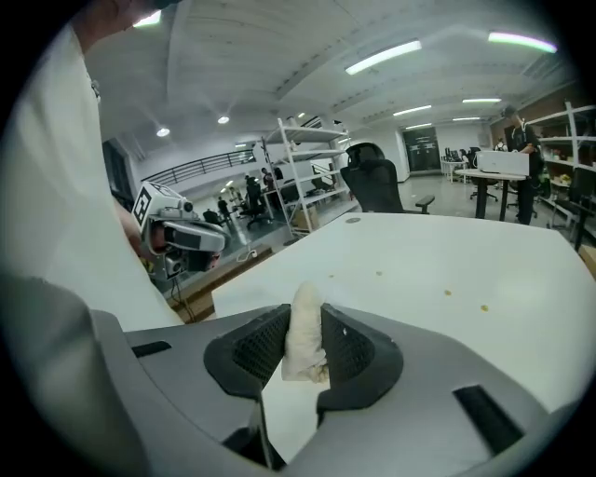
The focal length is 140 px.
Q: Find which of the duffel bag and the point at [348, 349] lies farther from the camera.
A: not in frame
Q: Say the depth of the tissue. (Unit: meters) Just the number.
A: 0.08
